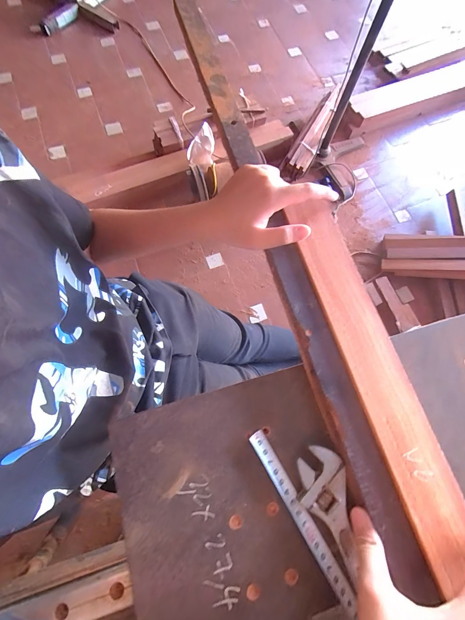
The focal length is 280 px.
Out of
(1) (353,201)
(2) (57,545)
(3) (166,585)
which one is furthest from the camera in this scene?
(1) (353,201)

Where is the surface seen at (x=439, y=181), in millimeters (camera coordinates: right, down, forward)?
(1141, -707, 1536)

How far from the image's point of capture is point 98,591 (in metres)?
0.258

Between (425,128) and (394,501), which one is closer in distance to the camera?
(394,501)

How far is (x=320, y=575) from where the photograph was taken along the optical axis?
0.248 metres

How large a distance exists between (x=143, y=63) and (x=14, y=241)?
2046mm

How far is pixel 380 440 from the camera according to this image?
0.852ft

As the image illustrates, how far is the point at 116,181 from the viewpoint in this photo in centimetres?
125.3

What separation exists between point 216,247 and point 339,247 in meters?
1.004

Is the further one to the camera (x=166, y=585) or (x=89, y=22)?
(x=89, y=22)

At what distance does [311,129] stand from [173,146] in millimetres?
700

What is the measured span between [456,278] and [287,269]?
1303 mm

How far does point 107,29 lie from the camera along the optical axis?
1.788 meters

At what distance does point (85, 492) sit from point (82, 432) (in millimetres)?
104

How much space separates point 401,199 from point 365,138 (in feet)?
1.411

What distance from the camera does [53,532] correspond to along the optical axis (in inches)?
16.94

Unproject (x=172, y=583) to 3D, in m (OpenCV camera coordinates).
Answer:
(-0.053, 0.240, 0.244)

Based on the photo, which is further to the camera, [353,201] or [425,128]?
[425,128]

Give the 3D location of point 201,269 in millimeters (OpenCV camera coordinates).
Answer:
(-143, -183, 1270)

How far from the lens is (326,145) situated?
1.466m

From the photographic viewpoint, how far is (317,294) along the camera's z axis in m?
0.302

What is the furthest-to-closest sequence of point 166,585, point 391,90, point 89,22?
point 89,22
point 391,90
point 166,585

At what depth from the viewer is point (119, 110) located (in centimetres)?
160.2
